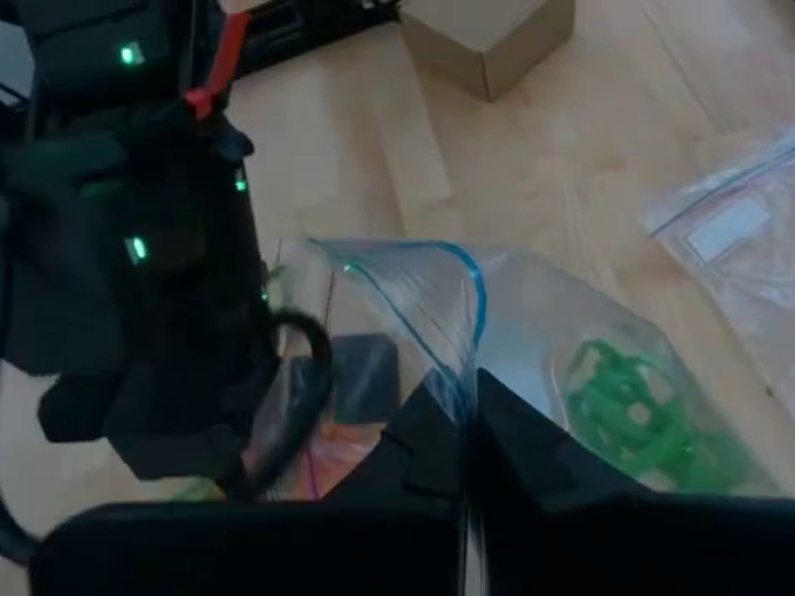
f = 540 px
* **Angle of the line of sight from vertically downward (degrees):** 30 deg
